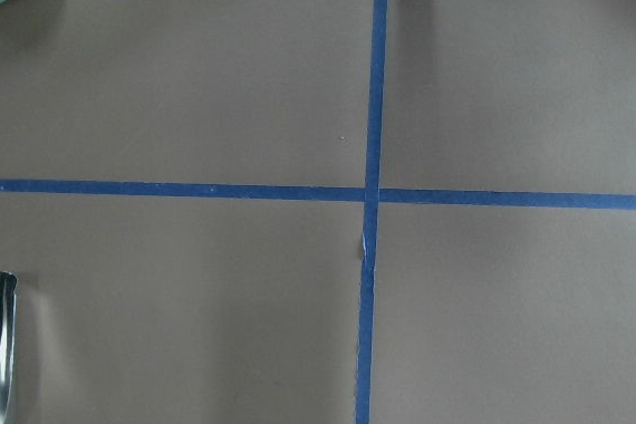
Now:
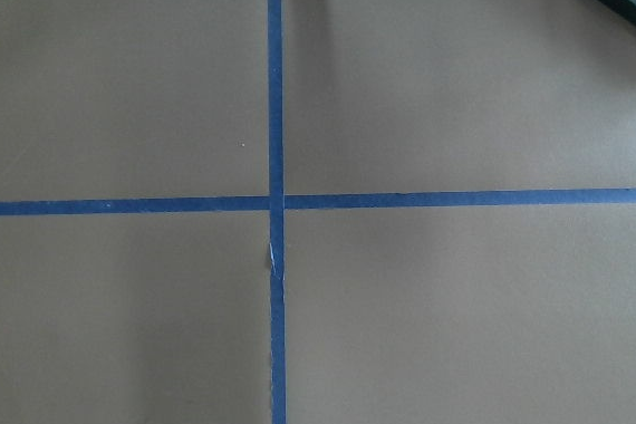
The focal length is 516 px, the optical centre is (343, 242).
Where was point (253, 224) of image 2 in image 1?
[348, 215]
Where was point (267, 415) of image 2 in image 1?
[351, 402]
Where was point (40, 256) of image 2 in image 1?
[147, 234]
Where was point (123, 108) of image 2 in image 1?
[230, 99]
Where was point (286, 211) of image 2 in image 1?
[380, 204]
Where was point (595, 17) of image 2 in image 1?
out of view
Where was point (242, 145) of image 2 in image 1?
[341, 138]
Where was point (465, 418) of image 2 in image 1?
[551, 423]
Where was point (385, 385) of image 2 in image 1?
[470, 382]
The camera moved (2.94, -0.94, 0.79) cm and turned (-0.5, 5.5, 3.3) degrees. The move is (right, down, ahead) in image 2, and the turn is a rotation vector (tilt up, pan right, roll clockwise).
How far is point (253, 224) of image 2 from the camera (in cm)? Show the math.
Same point in image 1: (348, 215)
Lens distortion: small
Corrected for the turn = (348, 215) rotated by (0.5, -5.5, -3.3) degrees = (297, 212)
Disparity in x = 297 - 253 = 44 px
Pixels from centre = 297 - 343 = -46 px
Depth = (focal length * move right - pixels from centre * move ahead) / disparity = (516 * 2.94 - (-46) * 0.79) / 44 = (1517.04 - (-36.34)) / 44 = 1553.38 / 44 = 35.3 cm
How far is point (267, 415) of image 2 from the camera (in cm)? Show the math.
Same point in image 1: (351, 402)
Lens distortion: small
Corrected for the turn = (351, 402) rotated by (0.5, -5.5, -3.3) degrees = (311, 398)
Disparity in x = 311 - 267 = 44 px
Pixels from centre = 311 - 343 = -32 px
Depth = (focal length * move right - pixels from centre * move ahead) / disparity = (516 * 2.94 - (-32) * 0.79) / 44 = (1517.04 - (-25.28)) / 44 = 1542.32 / 44 = 35.1 cm
